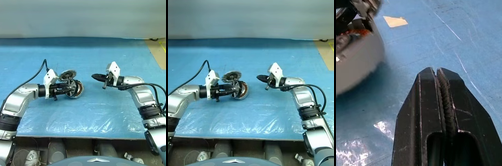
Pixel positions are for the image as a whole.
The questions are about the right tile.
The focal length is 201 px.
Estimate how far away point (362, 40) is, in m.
0.15
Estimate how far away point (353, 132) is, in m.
0.16
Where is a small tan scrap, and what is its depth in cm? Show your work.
Location: (395, 21)
Edge pixels: (386, 22), (407, 22)
Apparent size = 407 - 386 = 21 px
True size ≈ 2.8 cm
Distance from the camera = focal length * true size / apparent size = 201 * 2.8 / 21 = 26.8 cm
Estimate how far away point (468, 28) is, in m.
0.27
